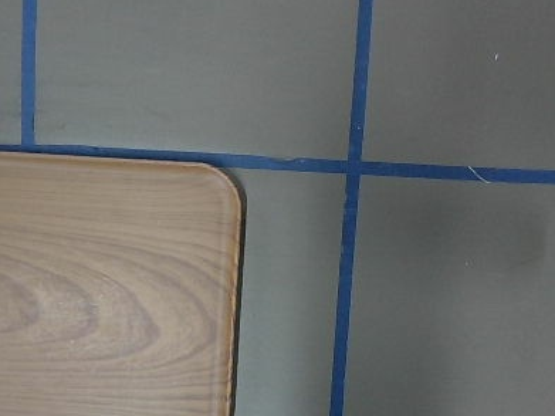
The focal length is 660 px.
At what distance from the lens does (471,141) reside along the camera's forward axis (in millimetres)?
493

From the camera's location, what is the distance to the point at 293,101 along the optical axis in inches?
19.15

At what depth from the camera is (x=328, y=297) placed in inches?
19.49

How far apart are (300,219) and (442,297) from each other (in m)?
0.121

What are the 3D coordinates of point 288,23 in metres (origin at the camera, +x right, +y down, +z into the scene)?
(0.008, -0.133, 0.483)

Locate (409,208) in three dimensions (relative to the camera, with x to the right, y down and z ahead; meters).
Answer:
(0.097, 0.000, 0.494)

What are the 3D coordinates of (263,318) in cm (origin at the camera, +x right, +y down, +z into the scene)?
(-1.1, 8.4, 49.4)

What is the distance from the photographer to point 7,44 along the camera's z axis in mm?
476

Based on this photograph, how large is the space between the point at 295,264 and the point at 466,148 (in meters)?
0.150

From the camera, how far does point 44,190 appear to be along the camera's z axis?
0.481 meters

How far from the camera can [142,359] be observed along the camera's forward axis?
19.30 inches

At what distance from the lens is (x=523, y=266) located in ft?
1.637

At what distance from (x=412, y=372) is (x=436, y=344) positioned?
1.10 inches

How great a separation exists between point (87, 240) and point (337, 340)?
0.202 metres

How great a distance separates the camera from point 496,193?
49.6 centimetres

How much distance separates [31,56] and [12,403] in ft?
0.866

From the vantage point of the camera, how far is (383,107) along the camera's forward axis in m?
0.489

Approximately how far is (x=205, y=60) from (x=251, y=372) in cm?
23.6
